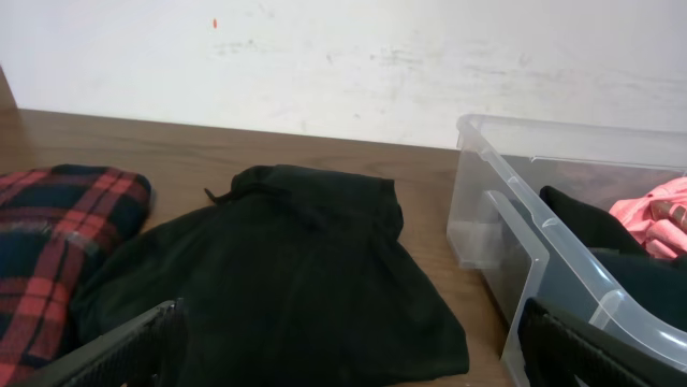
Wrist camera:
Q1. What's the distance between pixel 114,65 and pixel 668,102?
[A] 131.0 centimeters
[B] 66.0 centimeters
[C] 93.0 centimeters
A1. [C] 93.0 centimeters

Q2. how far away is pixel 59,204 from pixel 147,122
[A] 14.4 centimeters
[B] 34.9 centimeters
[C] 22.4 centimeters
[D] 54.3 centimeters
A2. [B] 34.9 centimeters

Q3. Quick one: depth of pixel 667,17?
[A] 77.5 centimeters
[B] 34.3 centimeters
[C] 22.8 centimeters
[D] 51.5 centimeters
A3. [D] 51.5 centimeters

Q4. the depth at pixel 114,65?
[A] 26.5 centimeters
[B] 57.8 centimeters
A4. [B] 57.8 centimeters

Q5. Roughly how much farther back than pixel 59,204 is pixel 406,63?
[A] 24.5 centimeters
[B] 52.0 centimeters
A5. [A] 24.5 centimeters

